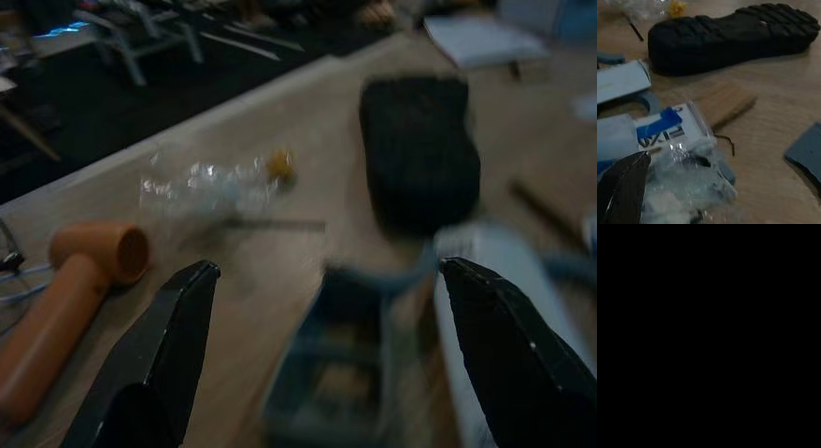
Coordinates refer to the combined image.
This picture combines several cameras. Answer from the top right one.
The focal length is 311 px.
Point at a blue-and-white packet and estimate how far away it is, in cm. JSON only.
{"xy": [654, 136], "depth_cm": 22.7}
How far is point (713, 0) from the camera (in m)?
0.444
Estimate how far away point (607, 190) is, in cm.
7.8
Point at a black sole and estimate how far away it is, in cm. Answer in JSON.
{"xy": [731, 31], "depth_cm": 31.7}
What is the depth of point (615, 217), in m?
0.074
